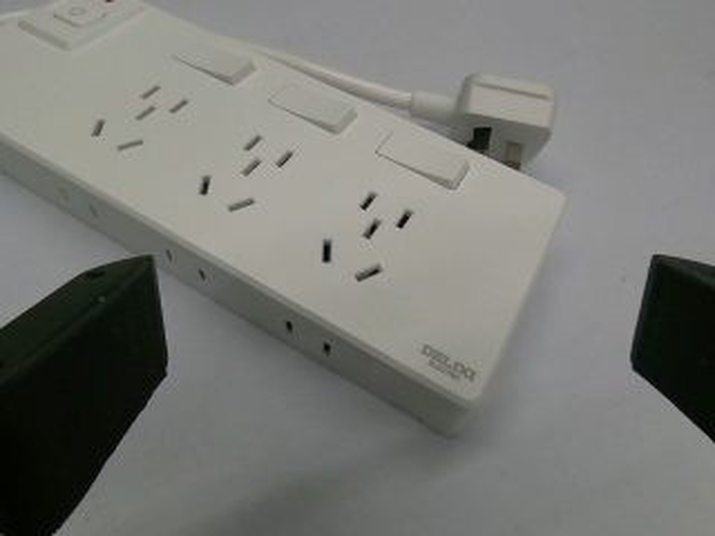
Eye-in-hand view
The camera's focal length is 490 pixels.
lens-to-surface at (x=208, y=226) distance: 0.14 m
deeper of the surface at (x=579, y=21) and the surface at (x=624, y=365): the surface at (x=579, y=21)
the surface at (x=338, y=318) distance from lens: 0.13 m
closest to lens, the surface at (x=535, y=168) or the surface at (x=376, y=206): the surface at (x=376, y=206)
measured depth of the surface at (x=135, y=148): 0.16 m
